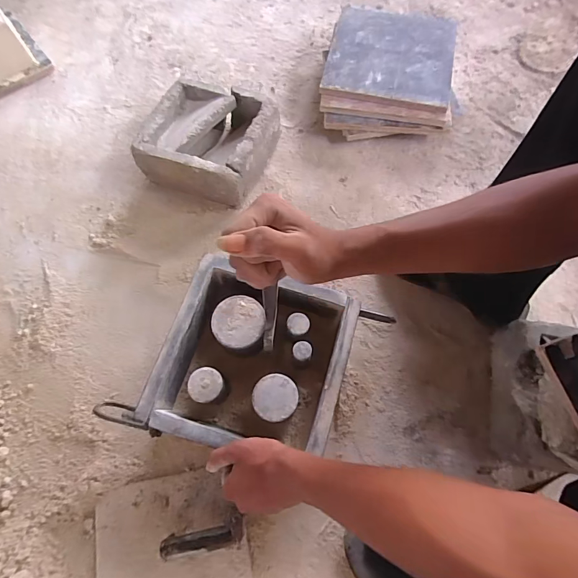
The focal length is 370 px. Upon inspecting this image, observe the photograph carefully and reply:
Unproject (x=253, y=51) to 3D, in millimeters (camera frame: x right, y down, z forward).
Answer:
(-81, -544, 840)

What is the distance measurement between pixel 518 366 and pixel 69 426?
26.85 inches

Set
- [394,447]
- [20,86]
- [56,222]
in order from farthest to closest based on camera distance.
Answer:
[20,86]
[56,222]
[394,447]

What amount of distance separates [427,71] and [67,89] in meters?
0.743

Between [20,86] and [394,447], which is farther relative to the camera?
[20,86]

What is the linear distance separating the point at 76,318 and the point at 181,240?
0.216m

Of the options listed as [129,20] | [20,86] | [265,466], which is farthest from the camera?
[129,20]

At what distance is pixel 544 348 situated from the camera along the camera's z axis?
0.444 m

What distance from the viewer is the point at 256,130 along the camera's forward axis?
660mm

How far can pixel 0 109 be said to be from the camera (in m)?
0.758

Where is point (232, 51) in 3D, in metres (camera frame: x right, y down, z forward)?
(-0.127, -0.541, 0.836)

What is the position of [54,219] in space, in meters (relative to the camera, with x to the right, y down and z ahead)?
(-0.434, -0.129, 0.698)

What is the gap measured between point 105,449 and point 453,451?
1.725 ft

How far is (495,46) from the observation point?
866 millimetres

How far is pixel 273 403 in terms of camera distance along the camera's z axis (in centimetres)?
47.5

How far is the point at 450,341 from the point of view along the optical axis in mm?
618

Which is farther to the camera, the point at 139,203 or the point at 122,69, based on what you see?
the point at 122,69

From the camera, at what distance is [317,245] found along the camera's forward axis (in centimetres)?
28.7

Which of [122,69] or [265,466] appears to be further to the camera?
[122,69]

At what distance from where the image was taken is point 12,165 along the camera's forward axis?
72.3cm

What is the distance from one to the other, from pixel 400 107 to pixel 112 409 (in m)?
0.720

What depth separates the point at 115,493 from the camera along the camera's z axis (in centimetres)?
54.6

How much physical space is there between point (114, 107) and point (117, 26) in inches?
8.76
